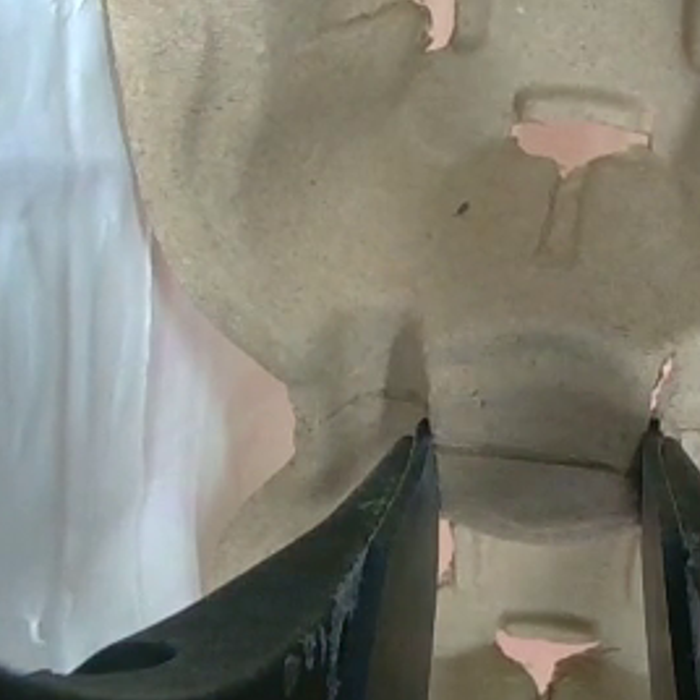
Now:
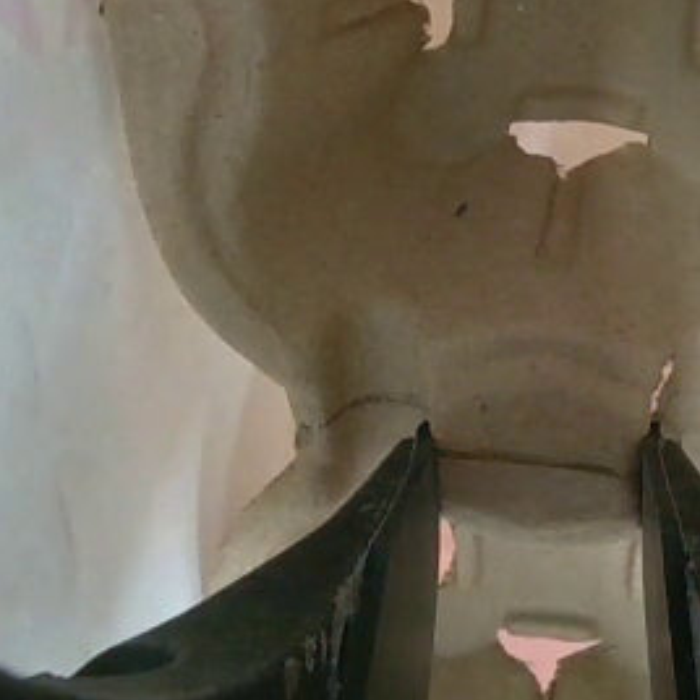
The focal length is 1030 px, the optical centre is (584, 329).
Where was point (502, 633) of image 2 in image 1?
moved
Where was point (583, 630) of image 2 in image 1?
moved
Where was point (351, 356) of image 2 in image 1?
moved
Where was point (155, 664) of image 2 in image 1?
on the gripper
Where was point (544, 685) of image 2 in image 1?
moved
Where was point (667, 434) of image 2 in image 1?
moved
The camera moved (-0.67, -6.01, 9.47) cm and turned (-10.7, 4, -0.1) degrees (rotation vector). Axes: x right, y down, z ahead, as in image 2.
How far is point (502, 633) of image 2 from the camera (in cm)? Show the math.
Same point in image 1: it moved, so can't triangulate
Depth ≈ 16.9 cm
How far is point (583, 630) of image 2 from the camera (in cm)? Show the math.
Same point in image 1: it moved, so can't triangulate
Depth ≈ 16.7 cm
